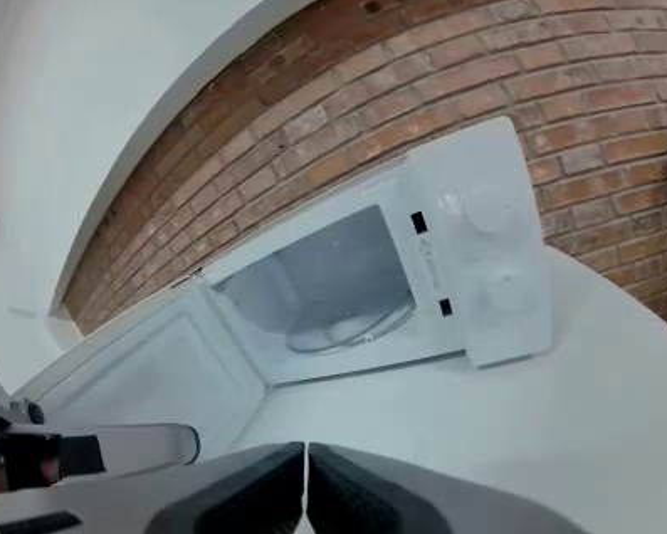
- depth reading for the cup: no cup visible
